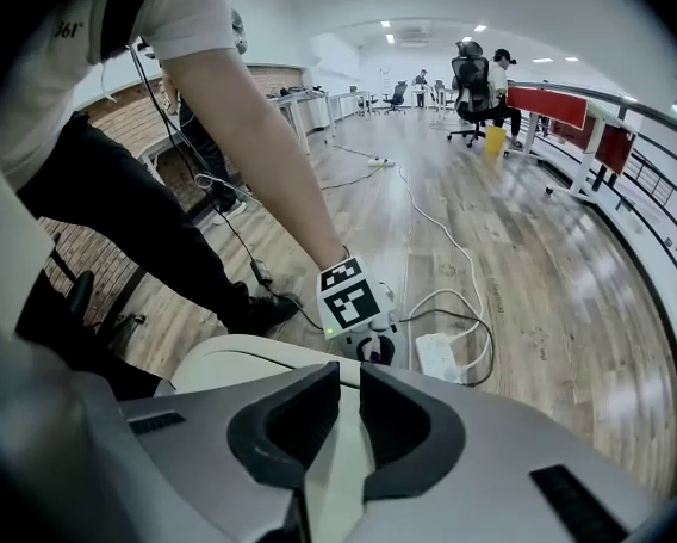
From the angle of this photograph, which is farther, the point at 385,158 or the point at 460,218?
the point at 385,158

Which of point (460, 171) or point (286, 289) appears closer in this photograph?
point (286, 289)

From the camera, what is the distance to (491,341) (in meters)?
0.409

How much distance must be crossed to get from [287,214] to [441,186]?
1.164 metres

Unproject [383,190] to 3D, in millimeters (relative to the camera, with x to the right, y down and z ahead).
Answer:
(283, -525, 1085)

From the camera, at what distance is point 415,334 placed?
0.488 metres

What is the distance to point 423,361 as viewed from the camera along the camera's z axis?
0.414 metres

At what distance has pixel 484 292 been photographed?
0.514m

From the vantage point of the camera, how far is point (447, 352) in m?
0.407

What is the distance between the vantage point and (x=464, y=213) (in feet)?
2.643

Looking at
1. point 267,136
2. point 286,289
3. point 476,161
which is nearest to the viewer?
point 267,136

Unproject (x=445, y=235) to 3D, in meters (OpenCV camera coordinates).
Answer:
(0.476, -0.163, 0.723)

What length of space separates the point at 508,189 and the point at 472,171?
0.336 metres

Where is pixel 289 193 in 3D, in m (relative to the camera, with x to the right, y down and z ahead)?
(-0.067, -0.104, 0.228)

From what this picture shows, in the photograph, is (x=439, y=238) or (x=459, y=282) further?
(x=439, y=238)

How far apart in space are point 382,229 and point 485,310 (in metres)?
0.552

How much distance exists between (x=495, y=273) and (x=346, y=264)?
666 mm

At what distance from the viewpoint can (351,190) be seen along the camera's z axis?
116.0 centimetres

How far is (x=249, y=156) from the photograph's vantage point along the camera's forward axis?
20.1 cm

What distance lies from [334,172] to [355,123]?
3.248m

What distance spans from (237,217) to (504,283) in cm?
162.6

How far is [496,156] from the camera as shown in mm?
1300

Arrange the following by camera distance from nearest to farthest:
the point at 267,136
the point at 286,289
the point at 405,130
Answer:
1. the point at 267,136
2. the point at 286,289
3. the point at 405,130
